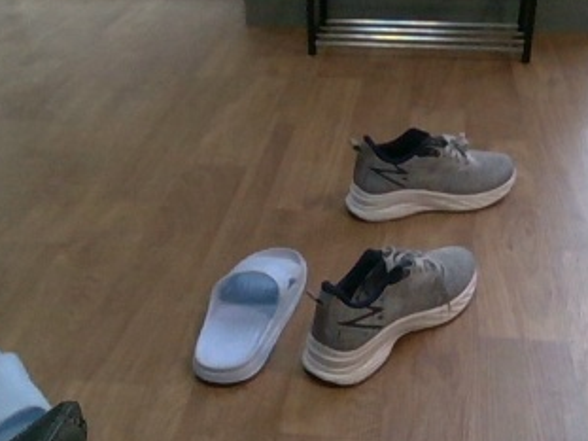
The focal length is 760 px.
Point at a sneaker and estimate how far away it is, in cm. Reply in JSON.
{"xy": [397, 290], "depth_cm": 86.5}
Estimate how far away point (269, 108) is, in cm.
151.9
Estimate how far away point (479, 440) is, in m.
0.77
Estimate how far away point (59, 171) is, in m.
1.29
